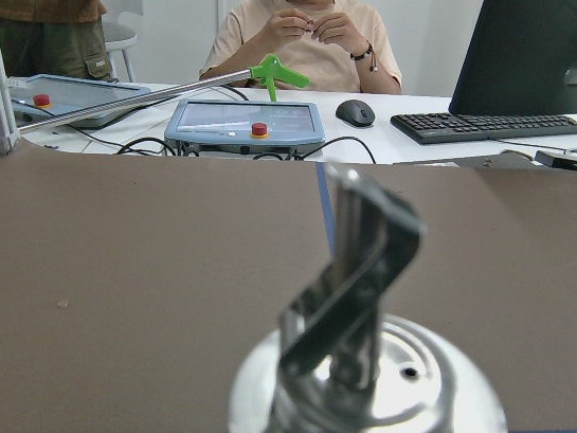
[request] Q: distance between the point at (219, 7) and the point at (232, 350), in inches? Answer in a sentence.
[reply] Measured point to point, the point at (219, 7) and the point at (232, 350) are 89.8 inches apart.
[request] In terms of distance to the camera, which is greater: the point at (210, 408) or the point at (53, 46)? Answer in a sentence.
[reply] Between the point at (210, 408) and the point at (53, 46), the one lying at greater depth is the point at (53, 46).
[request] Say the depth of the point at (509, 148). (in inches) Answer in a sentence.
[reply] The point at (509, 148) has a depth from the camera of 39.5 inches.
[request] Which of the point at (232, 350) and the point at (456, 407) is at the greater distance from the camera? Answer in a sentence.
[reply] Depth comparison of the point at (232, 350) and the point at (456, 407): the farther is the point at (232, 350).
[request] Out of the point at (219, 7) and the point at (419, 138), which one is the farther away? Answer in a sentence.
[reply] Of the pair the point at (219, 7) and the point at (419, 138), the one farther out is the point at (219, 7).
[request] What's the as-the-crow-flies distance from the point at (509, 148) to the point at (210, 408), in inches? Answer in a sentence.
[reply] The straight-line distance between the point at (509, 148) and the point at (210, 408) is 35.5 inches.
